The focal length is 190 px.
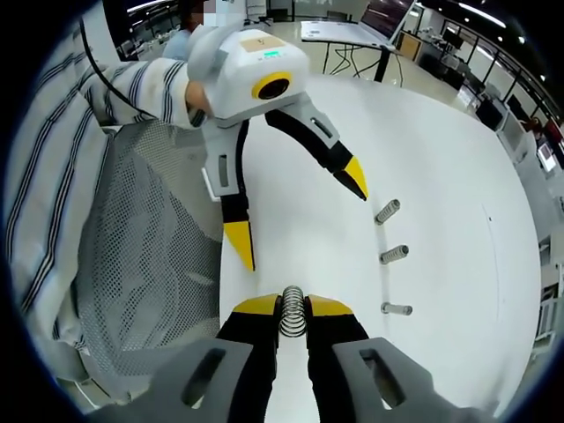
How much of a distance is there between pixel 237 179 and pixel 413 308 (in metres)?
0.287

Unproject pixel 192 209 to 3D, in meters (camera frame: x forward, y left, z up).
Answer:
(0.259, 0.149, 0.009)

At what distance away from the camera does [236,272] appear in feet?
0.764

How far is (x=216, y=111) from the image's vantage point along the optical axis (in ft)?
0.348

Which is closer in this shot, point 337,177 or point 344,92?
point 337,177

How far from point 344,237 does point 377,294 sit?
95 millimetres

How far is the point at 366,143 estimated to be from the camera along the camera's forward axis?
12.70 inches

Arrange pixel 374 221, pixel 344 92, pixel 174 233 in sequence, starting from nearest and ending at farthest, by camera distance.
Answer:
pixel 174 233 → pixel 374 221 → pixel 344 92

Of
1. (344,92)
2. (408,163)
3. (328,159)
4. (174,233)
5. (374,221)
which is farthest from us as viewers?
(344,92)

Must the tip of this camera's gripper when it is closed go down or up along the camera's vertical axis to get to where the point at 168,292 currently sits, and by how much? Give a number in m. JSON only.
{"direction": "down", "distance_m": 0.038}

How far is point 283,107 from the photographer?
0.149 m

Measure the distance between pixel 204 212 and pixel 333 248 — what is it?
203mm

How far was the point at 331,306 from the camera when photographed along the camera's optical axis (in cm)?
9.1

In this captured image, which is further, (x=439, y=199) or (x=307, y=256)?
(x=439, y=199)

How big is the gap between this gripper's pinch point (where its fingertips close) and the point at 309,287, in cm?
10.7

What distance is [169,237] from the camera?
21.4cm

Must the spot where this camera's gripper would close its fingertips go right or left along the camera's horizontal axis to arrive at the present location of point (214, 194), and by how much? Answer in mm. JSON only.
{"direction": "left", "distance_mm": 64}

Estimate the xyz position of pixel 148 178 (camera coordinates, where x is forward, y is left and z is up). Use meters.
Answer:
(0.196, 0.191, 0.049)

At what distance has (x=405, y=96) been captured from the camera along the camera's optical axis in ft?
1.389

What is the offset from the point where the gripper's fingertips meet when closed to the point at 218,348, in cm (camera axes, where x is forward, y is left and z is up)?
(-7.5, 3.0, 1.3)

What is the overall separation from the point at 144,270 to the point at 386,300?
0.316m

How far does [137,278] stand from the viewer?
152 mm

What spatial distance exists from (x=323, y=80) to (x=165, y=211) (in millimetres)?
512

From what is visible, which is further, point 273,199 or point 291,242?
point 273,199

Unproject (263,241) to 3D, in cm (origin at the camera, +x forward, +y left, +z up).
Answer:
(25.0, 3.5, -3.6)

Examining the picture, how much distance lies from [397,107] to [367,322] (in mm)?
517

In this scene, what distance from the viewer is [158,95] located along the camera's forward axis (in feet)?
0.450
